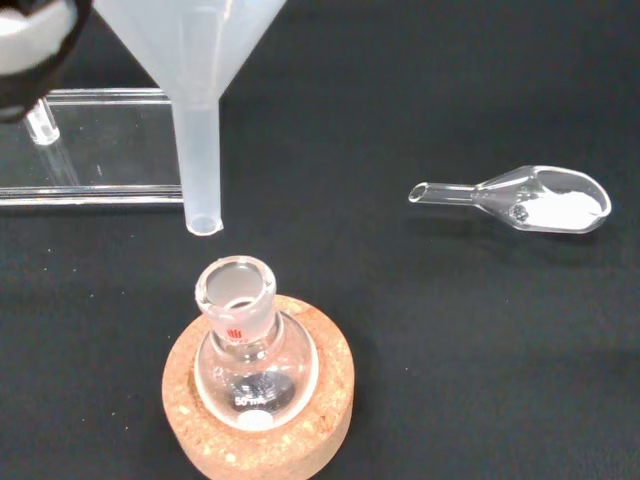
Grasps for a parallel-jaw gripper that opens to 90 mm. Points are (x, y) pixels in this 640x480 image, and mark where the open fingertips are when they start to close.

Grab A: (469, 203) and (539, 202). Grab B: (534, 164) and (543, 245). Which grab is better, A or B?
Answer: B

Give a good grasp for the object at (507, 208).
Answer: [[498, 164], [504, 244]]

